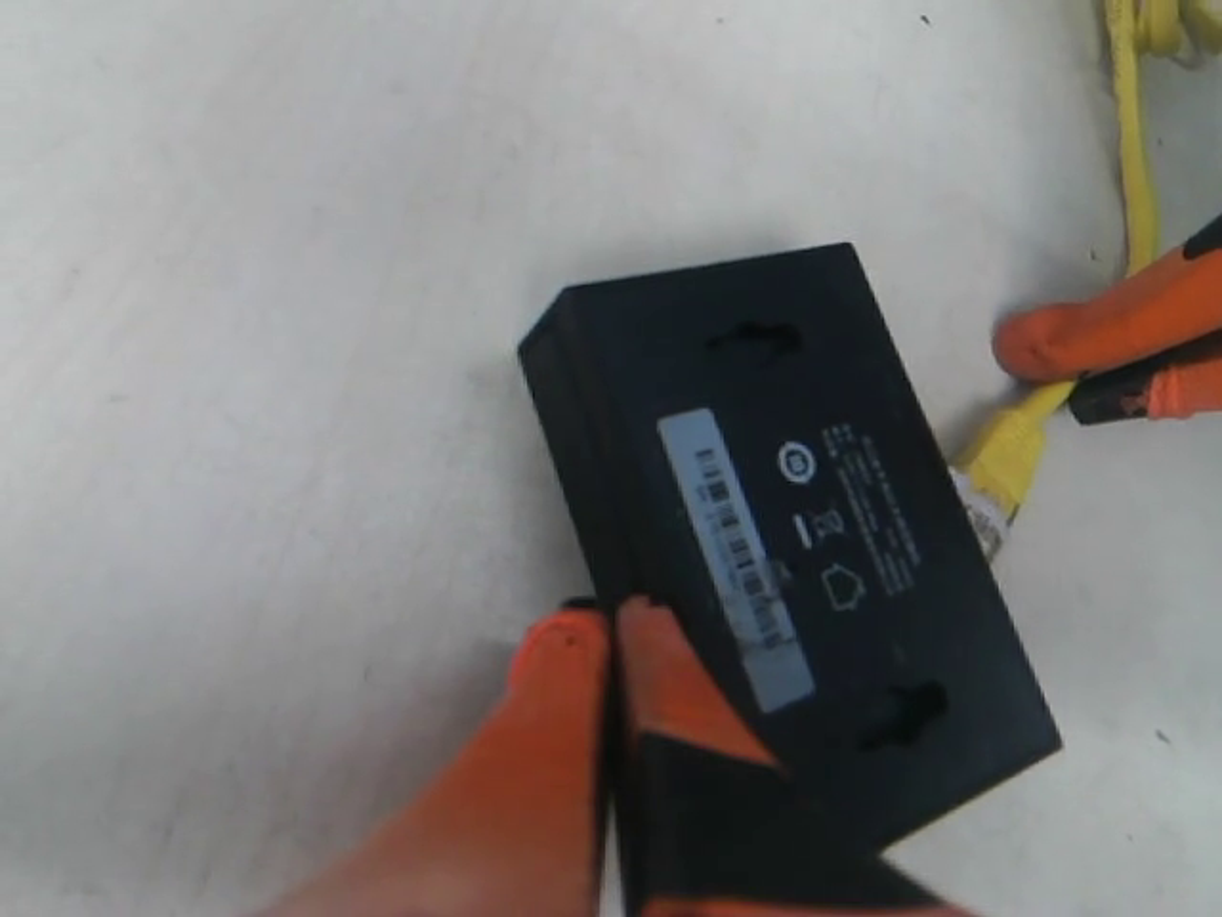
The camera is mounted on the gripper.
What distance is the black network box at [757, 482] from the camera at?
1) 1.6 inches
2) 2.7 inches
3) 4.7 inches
3
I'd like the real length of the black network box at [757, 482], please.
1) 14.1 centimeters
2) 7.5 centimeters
2
